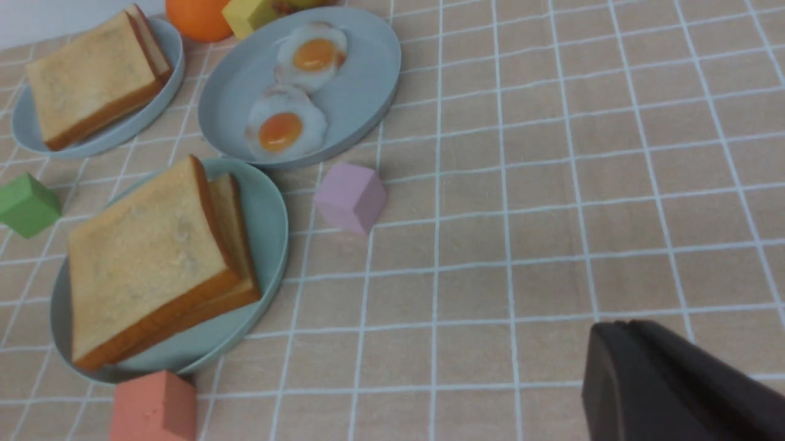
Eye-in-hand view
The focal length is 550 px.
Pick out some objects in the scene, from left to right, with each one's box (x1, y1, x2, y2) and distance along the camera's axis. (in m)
1. green block: [0, 173, 61, 239]; 0.469 m
2. blue-gray plate: [12, 18, 185, 158]; 0.567 m
3. toast bread slice: [25, 11, 162, 151]; 0.530 m
4. green plate: [50, 159, 288, 383]; 0.381 m
5. toast bread slice: [68, 156, 240, 370]; 0.377 m
6. red block: [110, 371, 197, 441]; 0.326 m
7. toast bread slice: [112, 174, 261, 363]; 0.434 m
8. toast bread slice: [124, 4, 173, 86]; 0.541 m
9. blue-gray plate: [198, 7, 401, 168]; 0.479 m
10. fried egg: [245, 85, 327, 162]; 0.468 m
11. fried egg: [275, 22, 347, 94]; 0.514 m
12. purple block: [313, 162, 386, 235]; 0.378 m

